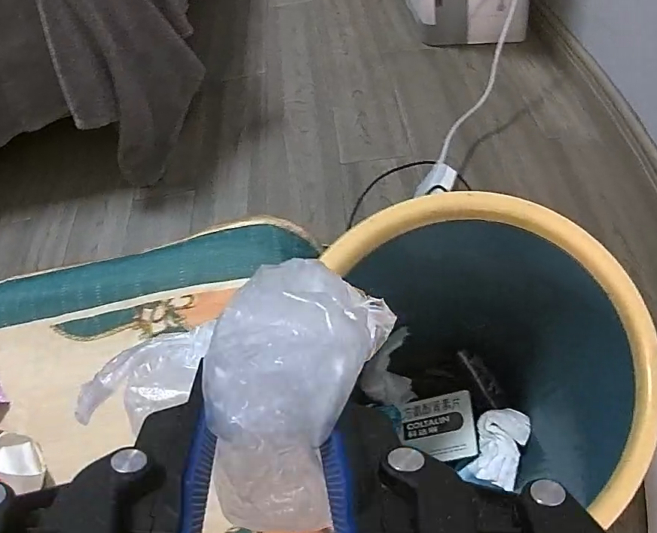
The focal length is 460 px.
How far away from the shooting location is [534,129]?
2.355 feet

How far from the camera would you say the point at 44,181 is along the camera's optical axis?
0.812 m

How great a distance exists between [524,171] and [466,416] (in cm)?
41.4

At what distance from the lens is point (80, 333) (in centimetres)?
34.0

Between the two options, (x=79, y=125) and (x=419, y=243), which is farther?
(x=79, y=125)

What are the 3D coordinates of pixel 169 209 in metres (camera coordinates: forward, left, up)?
(0.721, 0.257, 0.093)

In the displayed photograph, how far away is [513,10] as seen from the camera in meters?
0.788

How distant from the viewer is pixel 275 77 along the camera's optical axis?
87.0 cm

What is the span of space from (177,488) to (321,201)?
635 millimetres

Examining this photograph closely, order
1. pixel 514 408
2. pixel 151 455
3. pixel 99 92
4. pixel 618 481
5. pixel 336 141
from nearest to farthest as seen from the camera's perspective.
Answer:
pixel 151 455, pixel 618 481, pixel 514 408, pixel 99 92, pixel 336 141

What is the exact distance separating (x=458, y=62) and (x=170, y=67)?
55.2 centimetres

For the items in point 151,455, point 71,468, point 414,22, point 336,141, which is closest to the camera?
point 151,455

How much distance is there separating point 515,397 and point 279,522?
1.347ft

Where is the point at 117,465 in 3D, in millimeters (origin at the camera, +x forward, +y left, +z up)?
(71, 36, -36)

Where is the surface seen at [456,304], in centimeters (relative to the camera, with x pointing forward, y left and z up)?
(40.7, -11.6, -3.4)

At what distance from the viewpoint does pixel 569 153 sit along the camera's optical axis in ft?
2.243

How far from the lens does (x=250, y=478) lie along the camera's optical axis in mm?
102

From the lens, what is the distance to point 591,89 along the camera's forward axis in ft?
2.335

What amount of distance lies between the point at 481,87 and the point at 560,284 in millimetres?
585

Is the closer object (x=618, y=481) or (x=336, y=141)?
(x=618, y=481)

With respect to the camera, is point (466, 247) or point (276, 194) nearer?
point (466, 247)

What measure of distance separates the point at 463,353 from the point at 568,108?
0.552m

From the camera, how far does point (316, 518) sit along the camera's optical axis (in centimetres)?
10.8
